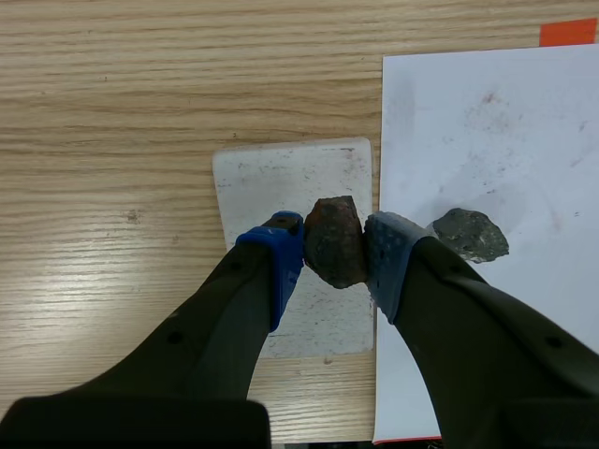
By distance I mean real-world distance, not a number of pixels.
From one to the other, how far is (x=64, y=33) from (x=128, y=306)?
12.1cm

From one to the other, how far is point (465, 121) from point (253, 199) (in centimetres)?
9.2

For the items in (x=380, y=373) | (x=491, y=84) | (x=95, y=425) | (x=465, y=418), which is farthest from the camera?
(x=380, y=373)

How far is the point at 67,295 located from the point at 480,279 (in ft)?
0.604

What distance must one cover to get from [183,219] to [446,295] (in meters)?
0.117

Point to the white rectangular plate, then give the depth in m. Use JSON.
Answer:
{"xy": [281, 183], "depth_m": 0.146}

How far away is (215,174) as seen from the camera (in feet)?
0.475

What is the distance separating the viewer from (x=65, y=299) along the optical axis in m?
0.181

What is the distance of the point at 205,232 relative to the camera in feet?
0.549

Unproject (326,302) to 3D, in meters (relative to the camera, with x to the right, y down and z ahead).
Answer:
(0.010, 0.032, 0.164)

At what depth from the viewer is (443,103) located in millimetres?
145

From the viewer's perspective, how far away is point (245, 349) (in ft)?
0.331

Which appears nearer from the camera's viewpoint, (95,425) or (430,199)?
(95,425)

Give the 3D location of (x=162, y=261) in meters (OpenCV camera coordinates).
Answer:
(-0.066, 0.014, 0.173)

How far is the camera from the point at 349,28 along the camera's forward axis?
137 mm

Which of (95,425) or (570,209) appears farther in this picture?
(570,209)

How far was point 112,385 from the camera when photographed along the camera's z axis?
0.065 meters

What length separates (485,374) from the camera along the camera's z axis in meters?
0.082
